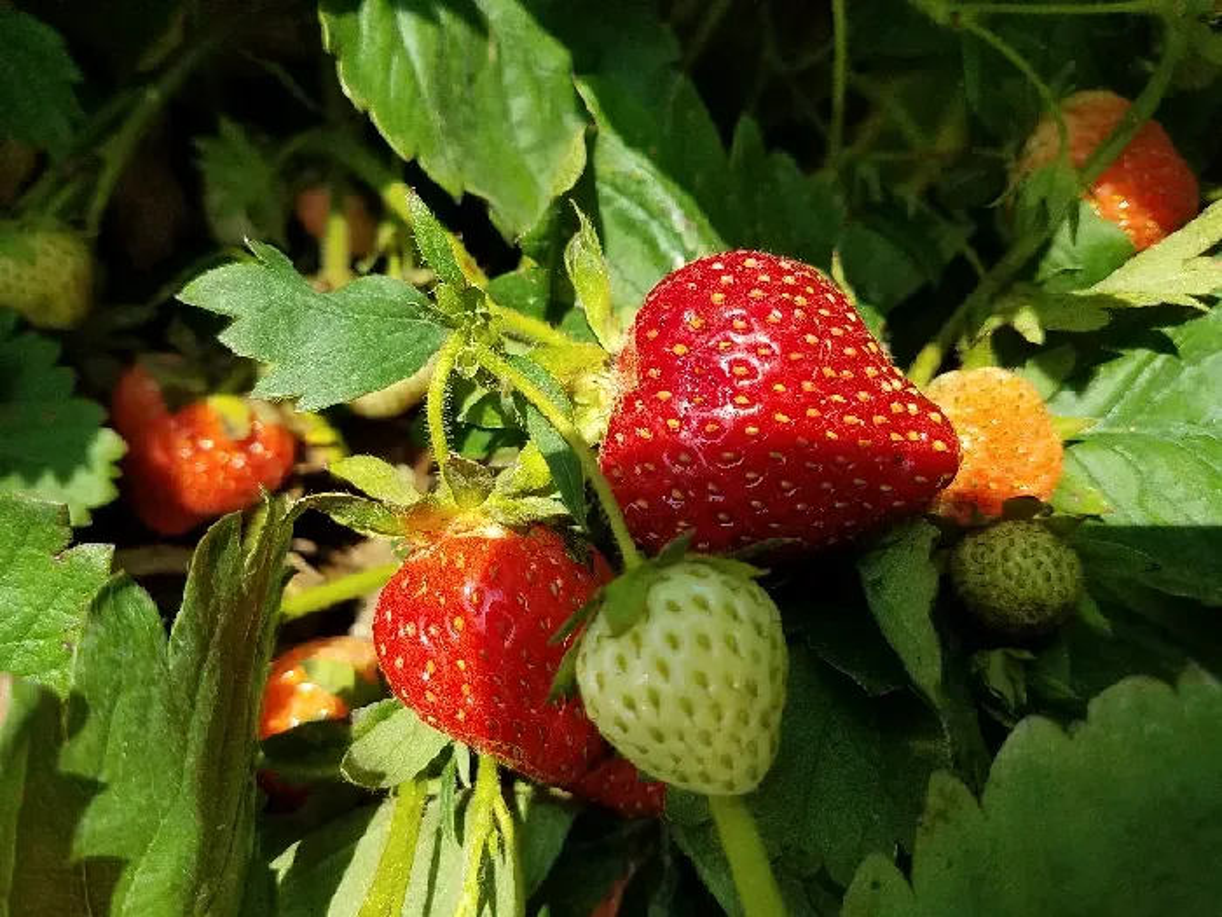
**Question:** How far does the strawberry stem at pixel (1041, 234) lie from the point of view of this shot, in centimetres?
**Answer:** About 23.5 centimetres from the camera.

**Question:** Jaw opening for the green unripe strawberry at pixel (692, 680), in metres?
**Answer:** That'd be about 0.020 metres.

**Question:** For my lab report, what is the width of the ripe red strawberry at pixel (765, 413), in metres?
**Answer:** Close to 0.033 metres.

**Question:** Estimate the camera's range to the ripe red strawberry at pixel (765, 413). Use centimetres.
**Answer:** About 20.3 centimetres.

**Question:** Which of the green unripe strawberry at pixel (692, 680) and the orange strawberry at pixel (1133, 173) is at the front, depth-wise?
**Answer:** The green unripe strawberry is nearer.

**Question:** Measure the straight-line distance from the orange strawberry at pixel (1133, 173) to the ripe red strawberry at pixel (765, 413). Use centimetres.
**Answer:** Best guess: 7.0 centimetres.

